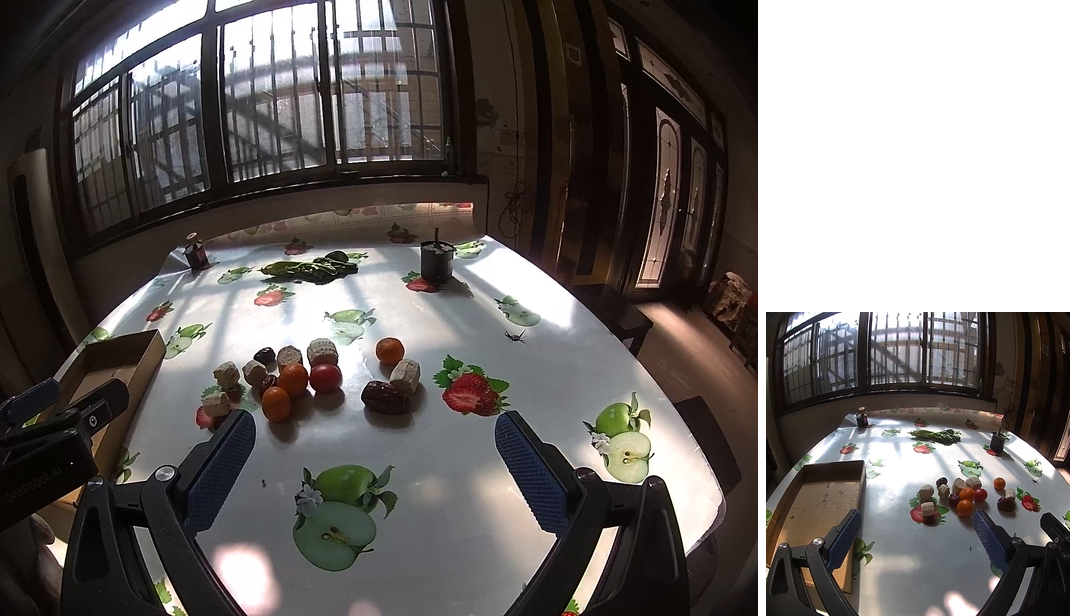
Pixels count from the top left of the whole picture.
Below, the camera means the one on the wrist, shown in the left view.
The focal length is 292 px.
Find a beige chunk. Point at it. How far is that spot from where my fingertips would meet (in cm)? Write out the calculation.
Where the fingertips would meet: pixel (377, 407), depth ≈ 12.9 cm
Beige chunk: pixel (405, 375), depth ≈ 27.2 cm
Forward = object depth - fingertip depth = 27.2 - 12.9 = 14.3 cm
Right of the fingertips ≈ 2.9 cm
Down from the fingertips ≈ 0.9 cm
Total distance = sqrt(forward^2 + right^2 + down^2) = sqrt(14.3^2 + 2.9^2 + 0.9^2) = 14.6 cm
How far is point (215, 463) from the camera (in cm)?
7.3
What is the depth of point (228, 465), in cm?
8.1
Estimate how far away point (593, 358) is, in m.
0.277
